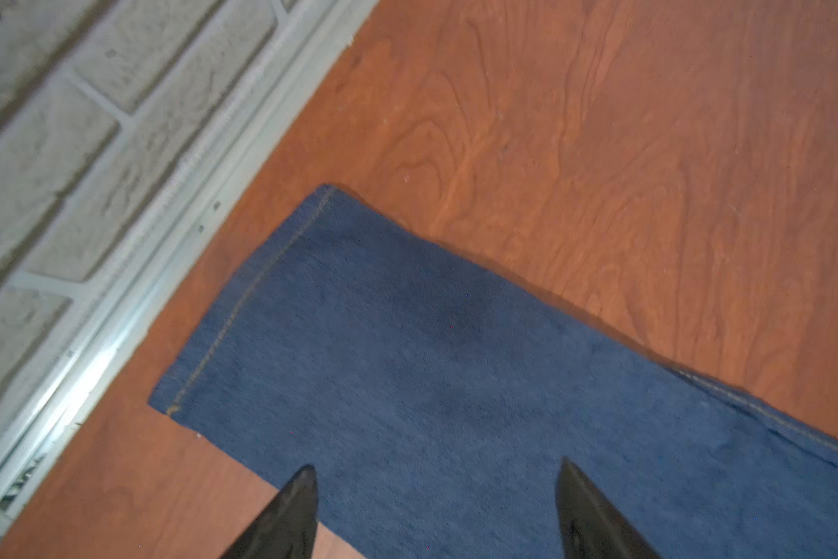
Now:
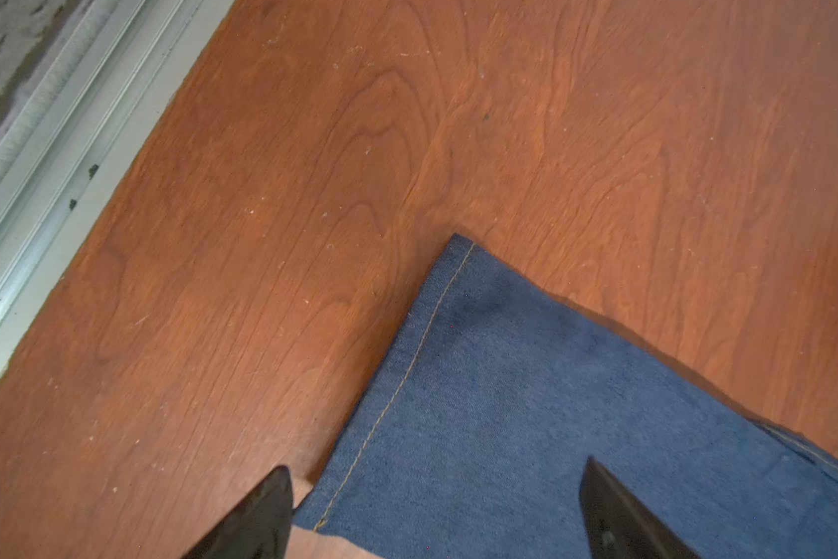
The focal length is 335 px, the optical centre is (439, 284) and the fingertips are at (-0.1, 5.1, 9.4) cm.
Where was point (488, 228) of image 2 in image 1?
[507, 236]
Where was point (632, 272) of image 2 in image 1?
[658, 276]
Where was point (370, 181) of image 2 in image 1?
[407, 201]
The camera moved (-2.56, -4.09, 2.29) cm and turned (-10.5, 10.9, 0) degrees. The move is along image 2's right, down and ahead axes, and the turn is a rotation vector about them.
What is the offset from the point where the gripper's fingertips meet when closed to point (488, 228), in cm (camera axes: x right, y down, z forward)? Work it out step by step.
Match in image 1: (507, 236)
Lens distortion: small
With the camera's turn undone = (507, 236) rotated by (10.5, -10.9, 0) degrees = (444, 172)
Parallax in y = 172 - 228 = -56 px
Pixels from centre = 172 - 284 = -112 px
Depth = (focal length × move down - pixels from centre × move ahead) / parallax = (335 × (-4.09) - (-112) × 2.29) / (-56) = (-1370.15 - (-256.48)) / (-56) = -1113.67 / (-56) = 19.9 cm
Right of the camera ≈ 2.9 cm
Down from the camera ≈ -3.1 cm
From the fingertips = (right, down, depth) - fingertips = (2.9, -3.1, 19.9) - (-0.1, 5.1, 9.4) = (3.0, -8.2, 10.5) cm
Would the fingertips close on that exact spot? no
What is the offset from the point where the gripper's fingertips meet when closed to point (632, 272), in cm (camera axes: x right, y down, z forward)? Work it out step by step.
Match in image 1: (658, 276)
Lens distortion: small
With the camera's turn undone = (658, 276) rotated by (10.5, -10.9, 0) degrees = (579, 217)
Parallax in y = 217 - 272 = -55 px
Pixels from centre = 217 - 284 = -67 px
Depth = (focal length × move down - pixels from centre × move ahead) / parallax = (335 × (-4.09) - (-67) × 2.29) / (-55) = (-1370.15 - (-153.43)) / (-55) = -1216.72 / (-55) = 22.1 cm
Right of the camera = (x - centre x) × depth / focal length = (632 - 439) × 22.1 / 335 = 12.7 cm
Down from the camera = (y - centre y) × depth / focal length = (272 - 284) × 22.1 / 335 = -0.8 cm
From the fingertips = (right, down, depth) - fingertips = (12.7, -0.8, 22.1) - (-0.1, 5.1, 9.4) = (12.8, -5.9, 12.7) cm
Would the fingertips close on that exact spot? no
